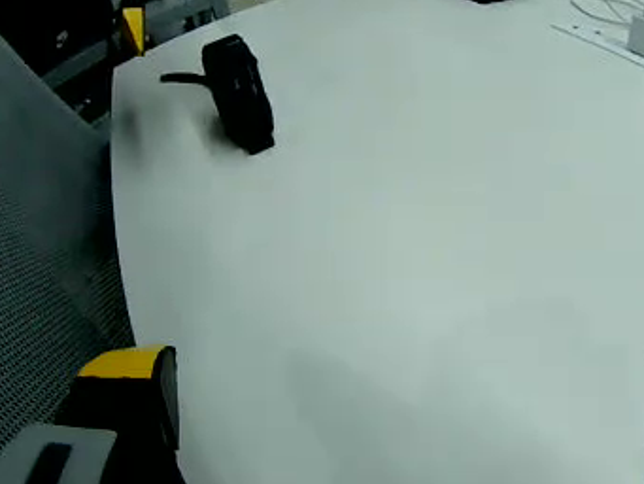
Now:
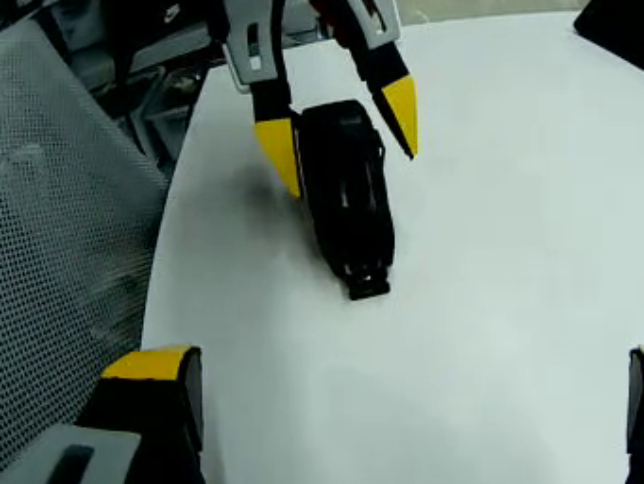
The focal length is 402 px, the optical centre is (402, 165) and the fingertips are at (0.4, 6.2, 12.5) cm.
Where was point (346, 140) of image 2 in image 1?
[237, 62]
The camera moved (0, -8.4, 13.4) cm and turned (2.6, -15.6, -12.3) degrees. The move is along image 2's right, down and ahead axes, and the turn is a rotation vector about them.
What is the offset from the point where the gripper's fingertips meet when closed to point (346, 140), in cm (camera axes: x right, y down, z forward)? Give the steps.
In image 1: (237, 62)
Lens distortion: too large to triangulate
Depth by eye ≈ 20.7 cm
Right of the camera = (x - centre x) × depth / focal length = (346 - 402) × 20.7 / 402 = -2.9 cm
Down from the camera = (y - centre y) × depth / focal length = (140 - 165) × 20.7 / 402 = -1.3 cm
From the fingertips = (right, down, depth) - fingertips = (-2.9, -1.3, 20.7) - (0.4, 6.2, 12.5) = (-3.3, -7.5, 8.2) cm
Would the fingertips close on that exact spot? no
